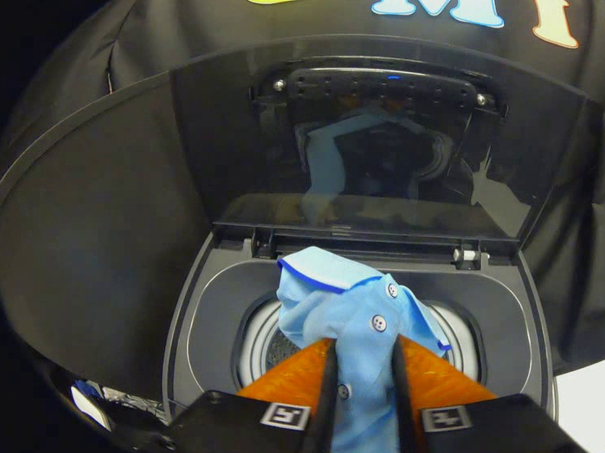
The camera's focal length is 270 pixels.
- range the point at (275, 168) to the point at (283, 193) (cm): 3.3
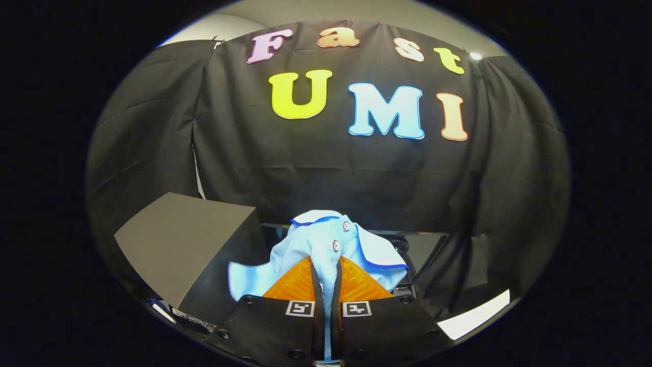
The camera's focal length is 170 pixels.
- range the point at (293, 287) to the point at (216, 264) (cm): 20.1
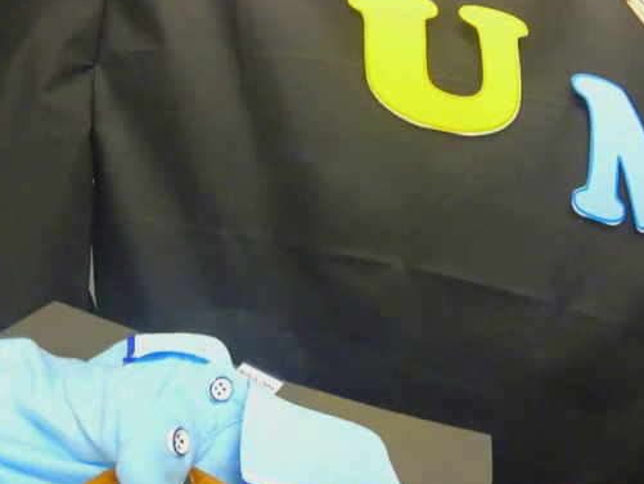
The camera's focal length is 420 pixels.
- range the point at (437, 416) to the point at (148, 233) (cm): 74.9
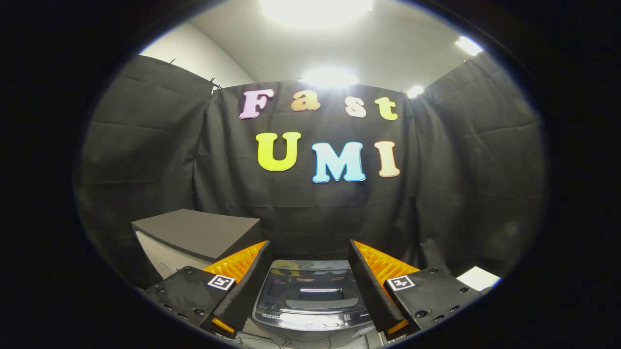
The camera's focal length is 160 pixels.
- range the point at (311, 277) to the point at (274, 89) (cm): 150.9
